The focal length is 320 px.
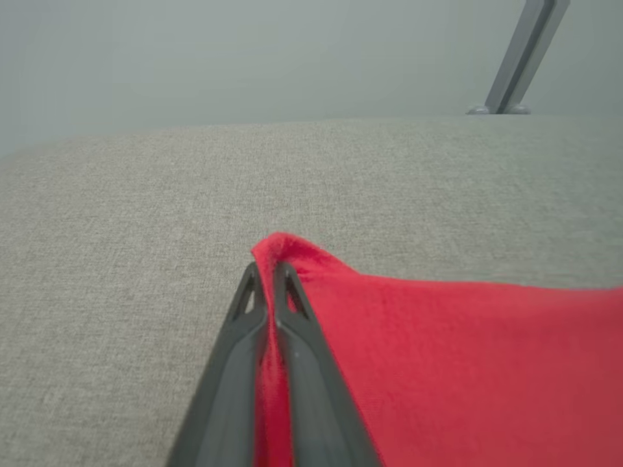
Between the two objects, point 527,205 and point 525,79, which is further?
point 525,79

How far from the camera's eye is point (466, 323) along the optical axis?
4.91 inches

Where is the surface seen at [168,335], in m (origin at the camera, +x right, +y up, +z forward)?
(-0.062, -0.044, 0.131)

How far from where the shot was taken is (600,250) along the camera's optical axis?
0.169 meters

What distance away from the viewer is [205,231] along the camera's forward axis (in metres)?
0.176

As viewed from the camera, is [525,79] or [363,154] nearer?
[363,154]

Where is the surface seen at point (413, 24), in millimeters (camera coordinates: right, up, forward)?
(143, 294, 468)

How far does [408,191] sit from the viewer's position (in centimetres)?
20.2

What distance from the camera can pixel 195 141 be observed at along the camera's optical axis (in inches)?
10.29

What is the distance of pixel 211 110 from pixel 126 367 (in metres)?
0.497

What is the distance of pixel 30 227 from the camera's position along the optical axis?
183 mm

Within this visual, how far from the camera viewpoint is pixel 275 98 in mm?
526

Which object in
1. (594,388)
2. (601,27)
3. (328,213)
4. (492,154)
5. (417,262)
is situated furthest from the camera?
(601,27)

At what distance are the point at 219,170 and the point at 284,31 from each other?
1.117 feet

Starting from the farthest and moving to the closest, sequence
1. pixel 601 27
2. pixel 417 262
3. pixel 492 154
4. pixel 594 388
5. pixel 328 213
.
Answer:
pixel 601 27
pixel 492 154
pixel 328 213
pixel 417 262
pixel 594 388

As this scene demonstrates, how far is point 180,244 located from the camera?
6.65 inches

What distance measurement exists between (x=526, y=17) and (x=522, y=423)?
577 millimetres

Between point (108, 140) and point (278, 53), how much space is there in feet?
1.004

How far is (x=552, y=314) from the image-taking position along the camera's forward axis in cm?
12.8

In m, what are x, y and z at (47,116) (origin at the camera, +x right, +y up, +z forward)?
(-0.467, 0.210, 0.517)

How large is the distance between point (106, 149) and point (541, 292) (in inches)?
12.28

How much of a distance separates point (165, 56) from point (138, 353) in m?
0.490
